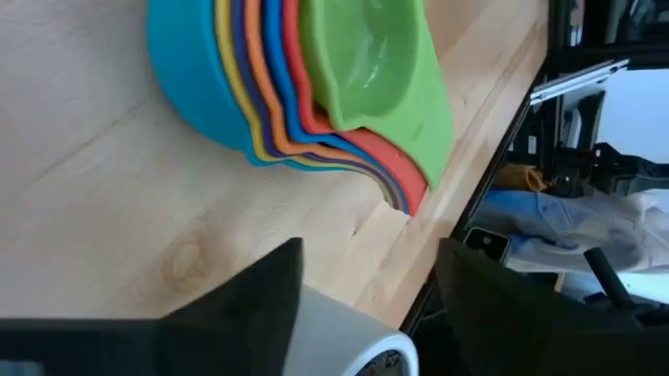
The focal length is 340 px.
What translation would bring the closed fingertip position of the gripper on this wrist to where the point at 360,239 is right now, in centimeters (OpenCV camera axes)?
(0.7, 1.7, 14.7)

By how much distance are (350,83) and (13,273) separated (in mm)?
122

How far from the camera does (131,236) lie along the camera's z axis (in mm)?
129

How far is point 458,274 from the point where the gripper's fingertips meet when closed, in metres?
0.030

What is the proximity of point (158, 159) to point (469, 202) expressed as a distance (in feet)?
1.223

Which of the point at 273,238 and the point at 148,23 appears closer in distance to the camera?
the point at 148,23

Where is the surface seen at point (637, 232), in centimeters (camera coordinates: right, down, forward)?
(72.6, 9.9, 81.2)

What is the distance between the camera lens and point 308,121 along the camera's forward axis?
100mm

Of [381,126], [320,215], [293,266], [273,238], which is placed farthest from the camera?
[320,215]

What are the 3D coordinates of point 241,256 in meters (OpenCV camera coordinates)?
(-0.049, 0.033, 0.173)

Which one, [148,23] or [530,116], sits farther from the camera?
[530,116]

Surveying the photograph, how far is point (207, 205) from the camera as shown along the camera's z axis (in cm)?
15.2

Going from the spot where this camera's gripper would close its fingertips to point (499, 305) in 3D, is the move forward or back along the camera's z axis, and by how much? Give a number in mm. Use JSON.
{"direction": "back", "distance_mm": 38}

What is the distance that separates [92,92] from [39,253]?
0.055m

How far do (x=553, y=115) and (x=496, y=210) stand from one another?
0.404 m

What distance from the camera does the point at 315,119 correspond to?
101 millimetres

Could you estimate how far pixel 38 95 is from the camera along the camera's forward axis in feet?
0.334

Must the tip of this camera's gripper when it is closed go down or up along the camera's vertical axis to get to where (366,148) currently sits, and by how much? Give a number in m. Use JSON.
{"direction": "up", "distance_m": 0.034}

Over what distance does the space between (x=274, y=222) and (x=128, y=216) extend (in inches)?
2.92

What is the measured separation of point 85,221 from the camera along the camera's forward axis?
0.116 meters

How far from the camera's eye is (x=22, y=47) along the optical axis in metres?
0.098

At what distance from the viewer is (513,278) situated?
0.076 meters

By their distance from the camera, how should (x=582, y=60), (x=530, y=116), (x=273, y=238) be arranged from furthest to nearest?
(x=530, y=116) > (x=582, y=60) > (x=273, y=238)

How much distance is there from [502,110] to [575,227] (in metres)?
0.611

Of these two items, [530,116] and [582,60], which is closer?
[582,60]

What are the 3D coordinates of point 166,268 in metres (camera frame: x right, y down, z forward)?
(-0.072, 0.033, 0.142)

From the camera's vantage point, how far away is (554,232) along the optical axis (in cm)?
89.8
